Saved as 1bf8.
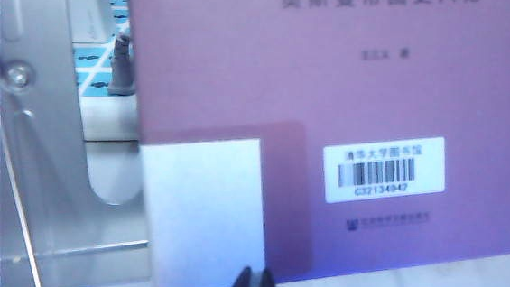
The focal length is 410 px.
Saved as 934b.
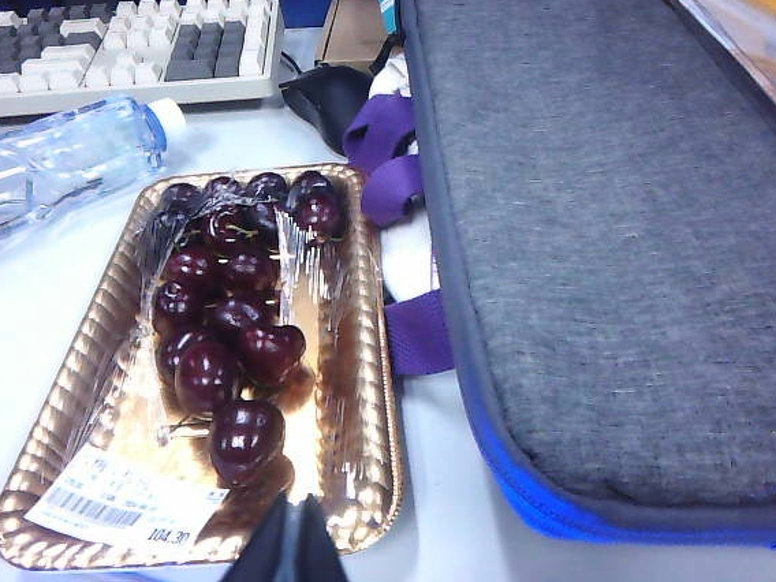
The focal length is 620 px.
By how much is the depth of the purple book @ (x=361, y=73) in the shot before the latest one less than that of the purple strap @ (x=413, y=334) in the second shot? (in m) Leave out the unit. 0.158
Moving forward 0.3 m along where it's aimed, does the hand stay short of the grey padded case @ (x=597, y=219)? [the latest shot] No.
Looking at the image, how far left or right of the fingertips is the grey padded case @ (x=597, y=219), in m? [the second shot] right 0.101
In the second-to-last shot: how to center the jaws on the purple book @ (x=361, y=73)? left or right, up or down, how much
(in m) right 0.026, up 0.035
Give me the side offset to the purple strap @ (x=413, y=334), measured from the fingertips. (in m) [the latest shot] right 0.032
